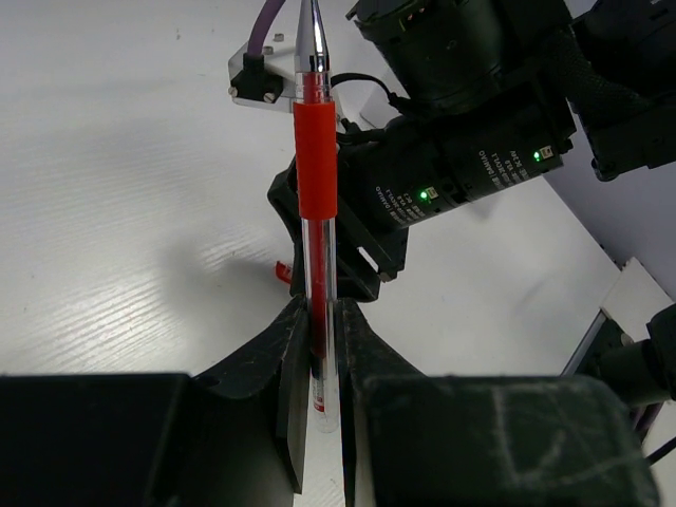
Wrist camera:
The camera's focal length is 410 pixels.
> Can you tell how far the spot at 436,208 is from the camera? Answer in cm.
22.8 cm, roughly.
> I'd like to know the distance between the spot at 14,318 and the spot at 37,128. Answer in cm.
roughly 14.5 cm
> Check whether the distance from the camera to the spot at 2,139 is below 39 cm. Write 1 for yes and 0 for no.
1
